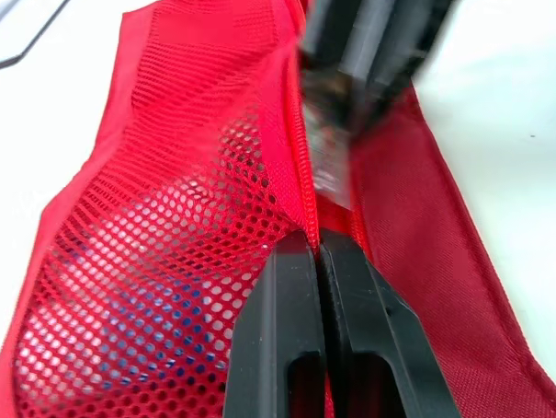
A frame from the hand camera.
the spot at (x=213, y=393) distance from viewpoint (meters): 0.095
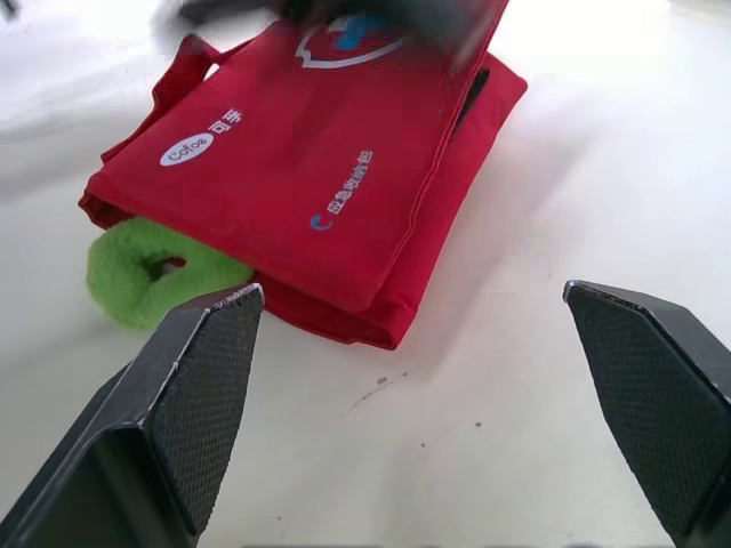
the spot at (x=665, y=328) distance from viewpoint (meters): 0.070
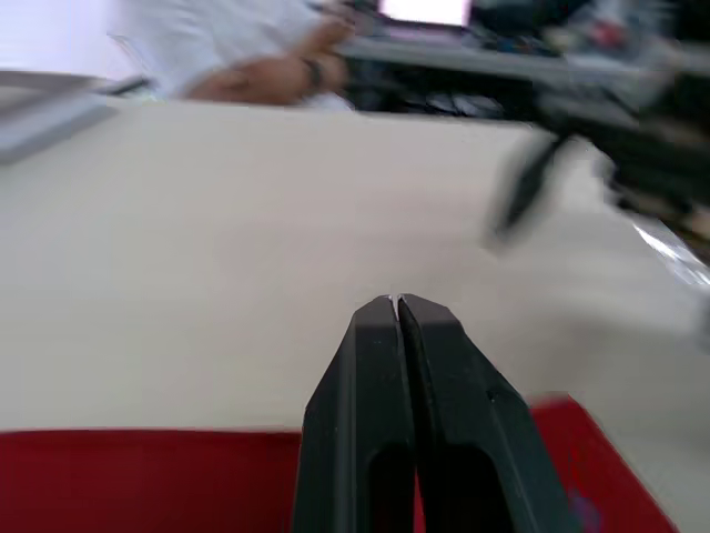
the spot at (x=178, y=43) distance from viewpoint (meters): 0.804
